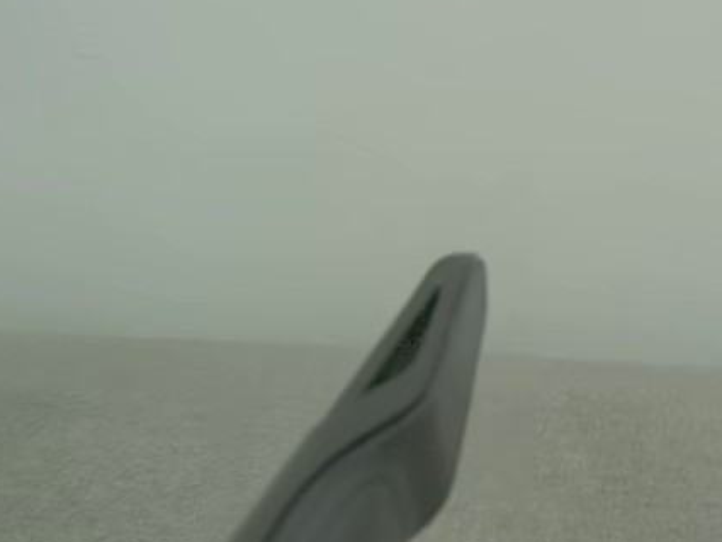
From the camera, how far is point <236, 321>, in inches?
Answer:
31.8 inches
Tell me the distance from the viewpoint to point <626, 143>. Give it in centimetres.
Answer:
60.1 centimetres
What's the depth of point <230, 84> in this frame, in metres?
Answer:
0.725 metres
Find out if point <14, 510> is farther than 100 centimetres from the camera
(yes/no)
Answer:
No
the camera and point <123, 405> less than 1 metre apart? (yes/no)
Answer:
Yes
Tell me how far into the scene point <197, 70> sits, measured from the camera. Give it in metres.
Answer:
0.732 metres
